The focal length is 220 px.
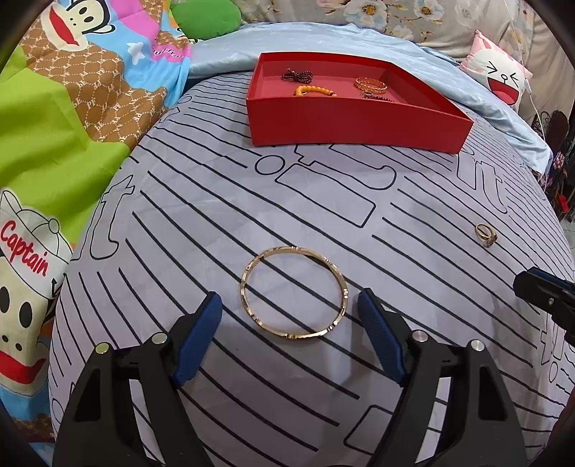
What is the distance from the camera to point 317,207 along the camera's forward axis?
15.5 centimetres

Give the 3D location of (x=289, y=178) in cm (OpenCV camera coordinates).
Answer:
(0.1, -4.3, 17.1)

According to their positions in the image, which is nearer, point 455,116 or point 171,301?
point 171,301

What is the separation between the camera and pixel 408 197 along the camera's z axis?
0.527 ft

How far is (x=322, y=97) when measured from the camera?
152mm

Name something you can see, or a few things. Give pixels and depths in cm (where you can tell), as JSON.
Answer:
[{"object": "striped sheet", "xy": [201, 216], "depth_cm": 15.2}, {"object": "dark bead string", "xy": [297, 75]}, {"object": "orange bead bracelet", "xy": [316, 91]}, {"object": "gold bangle", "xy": [294, 292]}, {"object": "red tray", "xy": [359, 126], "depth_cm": 17.7}, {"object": "gold bracelet", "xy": [371, 84]}]

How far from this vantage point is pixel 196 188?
16.8 cm

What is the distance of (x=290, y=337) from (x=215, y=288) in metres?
0.052

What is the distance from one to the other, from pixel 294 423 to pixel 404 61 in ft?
2.205

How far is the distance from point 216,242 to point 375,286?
0.341 ft

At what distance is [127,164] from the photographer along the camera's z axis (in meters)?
0.192

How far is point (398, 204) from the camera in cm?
15.7

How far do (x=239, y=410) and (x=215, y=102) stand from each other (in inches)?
13.28

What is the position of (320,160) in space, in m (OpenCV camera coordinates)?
(0.029, -0.064, 0.183)

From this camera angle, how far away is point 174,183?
17.2cm

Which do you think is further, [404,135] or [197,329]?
[404,135]

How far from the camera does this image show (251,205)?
157mm

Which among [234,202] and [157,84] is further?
[157,84]
